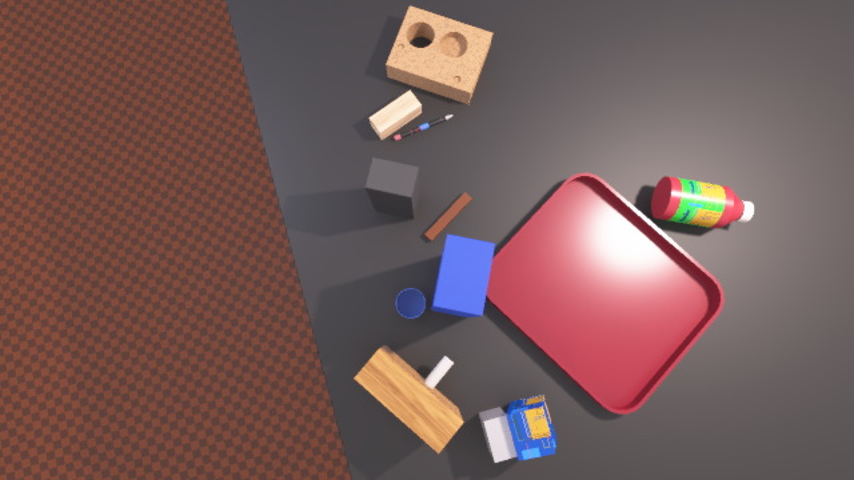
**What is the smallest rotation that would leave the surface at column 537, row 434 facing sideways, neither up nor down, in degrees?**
74

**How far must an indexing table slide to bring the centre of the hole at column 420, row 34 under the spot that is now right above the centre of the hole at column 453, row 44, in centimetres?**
5.3

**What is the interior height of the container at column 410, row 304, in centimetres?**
1.7

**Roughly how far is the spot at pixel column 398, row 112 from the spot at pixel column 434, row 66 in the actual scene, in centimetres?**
9.0

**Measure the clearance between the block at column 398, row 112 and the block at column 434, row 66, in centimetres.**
2.2

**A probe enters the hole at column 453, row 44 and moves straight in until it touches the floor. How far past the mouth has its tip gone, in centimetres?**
1.5

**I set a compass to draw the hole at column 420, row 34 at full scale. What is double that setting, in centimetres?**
4.4

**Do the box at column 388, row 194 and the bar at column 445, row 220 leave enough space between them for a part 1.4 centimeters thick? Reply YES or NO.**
YES.

